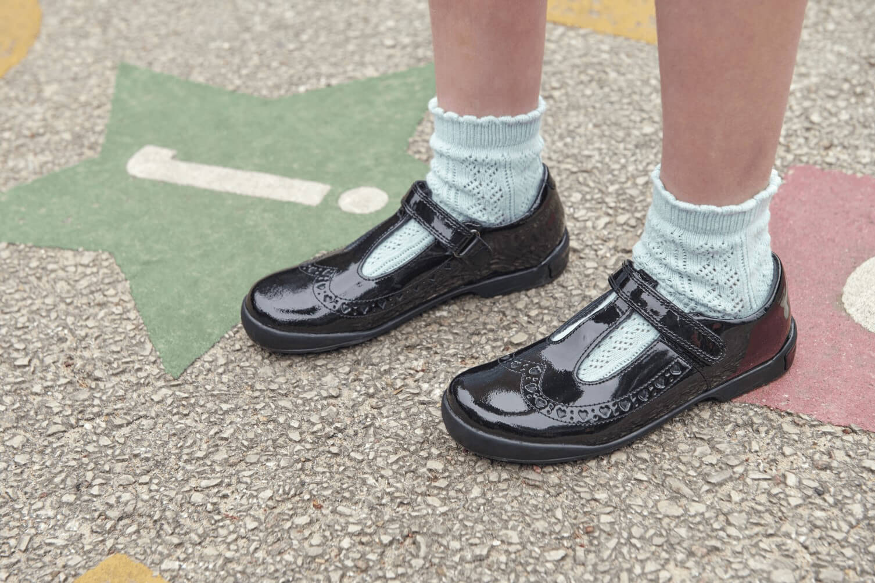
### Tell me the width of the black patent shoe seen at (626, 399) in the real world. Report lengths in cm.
approximately 7.7cm

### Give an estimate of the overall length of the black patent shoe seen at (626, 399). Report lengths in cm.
approximately 19.6cm

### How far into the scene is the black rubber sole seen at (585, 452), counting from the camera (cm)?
approximately 63.2cm

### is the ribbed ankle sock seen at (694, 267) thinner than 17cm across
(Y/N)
Y

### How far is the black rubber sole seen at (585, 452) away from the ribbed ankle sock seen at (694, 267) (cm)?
approximately 11.5cm

